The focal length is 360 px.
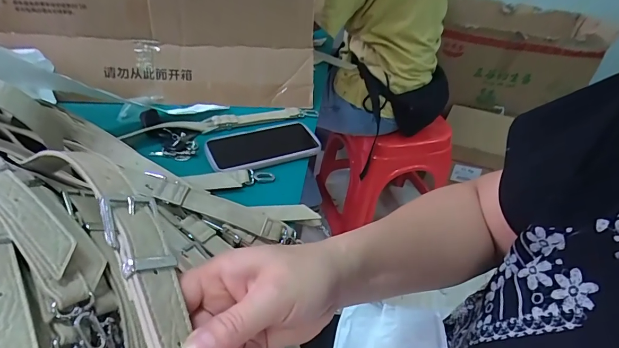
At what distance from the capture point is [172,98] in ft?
2.278

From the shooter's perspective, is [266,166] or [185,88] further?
[185,88]

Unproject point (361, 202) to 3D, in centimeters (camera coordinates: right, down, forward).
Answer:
(17.0, 9.5, 119.6)

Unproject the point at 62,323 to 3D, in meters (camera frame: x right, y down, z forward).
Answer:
(-0.159, 0.097, 0.235)

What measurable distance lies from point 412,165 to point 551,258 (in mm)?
896

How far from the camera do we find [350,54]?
98.6 cm

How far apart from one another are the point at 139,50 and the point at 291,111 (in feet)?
0.952

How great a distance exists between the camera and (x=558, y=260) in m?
0.212

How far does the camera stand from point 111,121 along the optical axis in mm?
617

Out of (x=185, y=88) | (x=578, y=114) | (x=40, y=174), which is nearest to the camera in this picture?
(x=578, y=114)

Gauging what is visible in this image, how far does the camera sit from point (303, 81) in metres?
0.685

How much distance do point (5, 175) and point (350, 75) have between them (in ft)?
2.738

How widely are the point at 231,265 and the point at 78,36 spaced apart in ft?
2.081

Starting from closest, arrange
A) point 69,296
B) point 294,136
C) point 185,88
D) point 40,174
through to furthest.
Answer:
1. point 69,296
2. point 40,174
3. point 294,136
4. point 185,88

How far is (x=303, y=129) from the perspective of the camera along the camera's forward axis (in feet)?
2.032

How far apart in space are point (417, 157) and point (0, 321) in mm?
1008

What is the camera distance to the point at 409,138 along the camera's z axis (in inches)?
41.69

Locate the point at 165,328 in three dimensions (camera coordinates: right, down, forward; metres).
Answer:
(-0.071, 0.076, 0.180)

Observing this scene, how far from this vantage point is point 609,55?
1.249m

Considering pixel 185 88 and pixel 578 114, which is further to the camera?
pixel 185 88

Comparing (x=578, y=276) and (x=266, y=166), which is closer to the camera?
(x=578, y=276)

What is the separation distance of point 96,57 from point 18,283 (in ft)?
1.723

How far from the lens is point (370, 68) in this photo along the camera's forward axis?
0.960 meters
